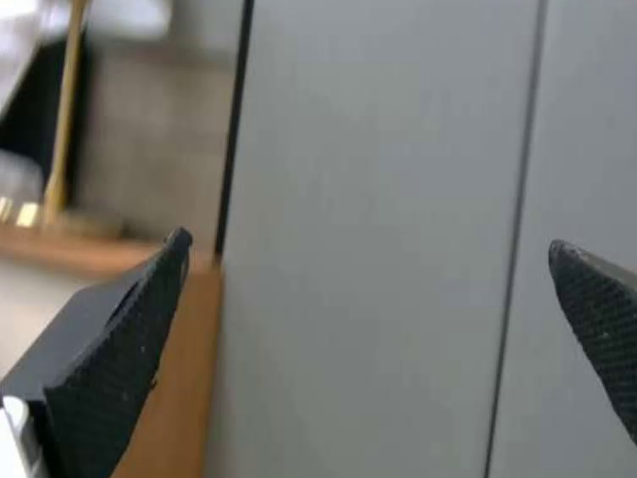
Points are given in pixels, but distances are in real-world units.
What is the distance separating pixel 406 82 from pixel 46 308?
0.63 metres

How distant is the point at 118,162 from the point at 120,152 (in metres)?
0.02

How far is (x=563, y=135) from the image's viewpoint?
2.248 ft

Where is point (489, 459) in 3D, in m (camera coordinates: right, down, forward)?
(0.307, 0.297, 0.712)

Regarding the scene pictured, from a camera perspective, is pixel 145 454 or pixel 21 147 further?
pixel 21 147

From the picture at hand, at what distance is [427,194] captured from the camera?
29.43 inches

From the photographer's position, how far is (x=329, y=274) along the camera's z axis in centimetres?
79.5

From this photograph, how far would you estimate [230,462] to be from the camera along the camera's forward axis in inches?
33.27

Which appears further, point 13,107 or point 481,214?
point 13,107

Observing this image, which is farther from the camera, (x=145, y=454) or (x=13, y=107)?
(x=13, y=107)

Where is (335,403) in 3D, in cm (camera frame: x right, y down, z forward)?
(3.3, 23.9, 78.9)

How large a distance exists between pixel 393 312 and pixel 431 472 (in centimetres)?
23.2

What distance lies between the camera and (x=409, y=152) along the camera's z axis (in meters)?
0.76

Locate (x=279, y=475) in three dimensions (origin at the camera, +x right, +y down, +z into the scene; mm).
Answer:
(-77, 354, 817)

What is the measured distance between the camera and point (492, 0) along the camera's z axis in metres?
0.72

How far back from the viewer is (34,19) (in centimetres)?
87.2

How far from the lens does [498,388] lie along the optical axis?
70.9 centimetres

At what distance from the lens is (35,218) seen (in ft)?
2.15

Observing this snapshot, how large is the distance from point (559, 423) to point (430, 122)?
45.6 centimetres

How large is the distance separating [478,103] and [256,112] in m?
0.42
